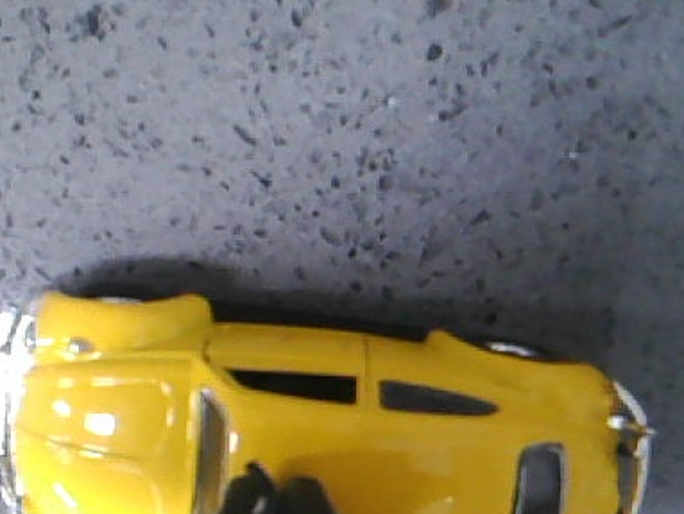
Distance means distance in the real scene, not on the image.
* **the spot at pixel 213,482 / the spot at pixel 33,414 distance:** 3.2 cm.
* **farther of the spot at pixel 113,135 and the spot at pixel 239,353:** The spot at pixel 113,135.
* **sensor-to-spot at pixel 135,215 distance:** 16.1 cm.
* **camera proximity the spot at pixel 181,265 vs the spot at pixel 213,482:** The spot at pixel 213,482.
